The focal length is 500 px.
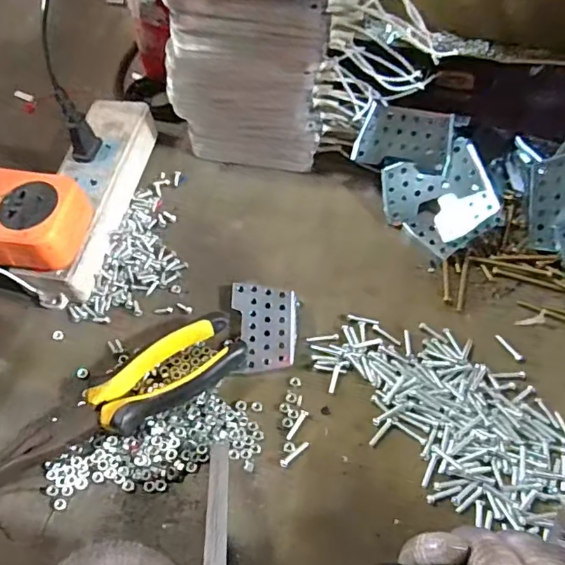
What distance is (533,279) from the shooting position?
0.390 m

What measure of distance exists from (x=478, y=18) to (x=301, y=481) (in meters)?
0.447

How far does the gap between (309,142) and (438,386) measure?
0.220 meters

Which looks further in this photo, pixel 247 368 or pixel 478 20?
pixel 478 20

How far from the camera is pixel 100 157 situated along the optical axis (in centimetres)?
40.7

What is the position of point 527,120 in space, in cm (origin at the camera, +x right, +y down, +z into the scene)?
(19.5, -12.5, 44.0)

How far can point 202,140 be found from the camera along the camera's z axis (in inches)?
17.78

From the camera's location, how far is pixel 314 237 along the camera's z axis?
41.4cm

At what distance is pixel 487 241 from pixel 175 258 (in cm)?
24.1

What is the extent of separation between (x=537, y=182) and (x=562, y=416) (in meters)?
0.168

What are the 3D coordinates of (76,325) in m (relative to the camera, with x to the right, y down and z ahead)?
(-0.154, 0.033, 0.358)

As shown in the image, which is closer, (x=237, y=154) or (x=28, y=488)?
(x=28, y=488)

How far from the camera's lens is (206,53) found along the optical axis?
384 mm

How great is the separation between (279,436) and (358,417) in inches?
2.15

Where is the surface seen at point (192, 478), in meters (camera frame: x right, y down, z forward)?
(-0.058, 0.126, 0.300)

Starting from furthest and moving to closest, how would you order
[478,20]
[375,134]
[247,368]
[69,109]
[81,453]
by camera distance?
[478,20], [375,134], [69,109], [247,368], [81,453]

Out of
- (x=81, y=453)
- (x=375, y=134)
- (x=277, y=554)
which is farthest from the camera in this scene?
(x=375, y=134)

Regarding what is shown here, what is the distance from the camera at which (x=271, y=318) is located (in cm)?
36.1

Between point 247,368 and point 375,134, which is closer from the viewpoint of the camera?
point 247,368

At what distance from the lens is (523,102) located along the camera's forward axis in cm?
43.9

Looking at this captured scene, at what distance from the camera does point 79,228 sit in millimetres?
348

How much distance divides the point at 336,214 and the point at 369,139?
6.2 cm

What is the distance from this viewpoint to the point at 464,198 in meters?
0.404
